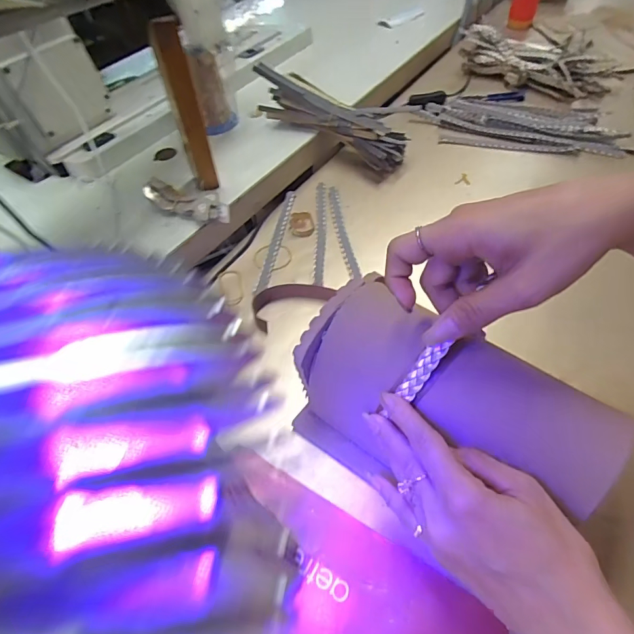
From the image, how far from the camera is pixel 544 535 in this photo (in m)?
0.20

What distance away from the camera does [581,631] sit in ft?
0.61

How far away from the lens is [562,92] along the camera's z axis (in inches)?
25.14

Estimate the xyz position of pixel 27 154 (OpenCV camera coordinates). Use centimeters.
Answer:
(-40.7, -22.9, 56.3)

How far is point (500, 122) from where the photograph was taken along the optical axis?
598mm

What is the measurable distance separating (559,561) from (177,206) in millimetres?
491

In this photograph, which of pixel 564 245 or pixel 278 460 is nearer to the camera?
pixel 564 245

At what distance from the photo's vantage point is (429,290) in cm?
26.1

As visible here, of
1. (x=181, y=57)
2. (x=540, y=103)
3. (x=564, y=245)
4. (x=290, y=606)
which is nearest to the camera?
(x=564, y=245)

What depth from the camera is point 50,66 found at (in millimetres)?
521

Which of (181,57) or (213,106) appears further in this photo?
(213,106)

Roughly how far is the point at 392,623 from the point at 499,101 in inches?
28.10

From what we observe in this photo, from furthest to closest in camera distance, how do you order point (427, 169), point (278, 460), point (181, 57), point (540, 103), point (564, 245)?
point (540, 103), point (427, 169), point (181, 57), point (278, 460), point (564, 245)

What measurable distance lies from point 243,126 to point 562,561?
0.64m

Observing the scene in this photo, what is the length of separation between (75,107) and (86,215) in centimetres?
17.3

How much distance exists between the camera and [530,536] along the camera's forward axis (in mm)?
201

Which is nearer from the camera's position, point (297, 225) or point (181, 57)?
point (181, 57)

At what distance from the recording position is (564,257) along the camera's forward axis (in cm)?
20.2

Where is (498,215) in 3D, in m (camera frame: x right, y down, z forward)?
(0.097, -0.054, 0.213)

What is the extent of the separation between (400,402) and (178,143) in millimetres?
528

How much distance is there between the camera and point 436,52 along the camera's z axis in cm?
75.9

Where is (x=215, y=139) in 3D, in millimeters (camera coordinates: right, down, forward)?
(-154, -269, 608)

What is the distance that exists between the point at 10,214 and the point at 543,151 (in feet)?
2.38
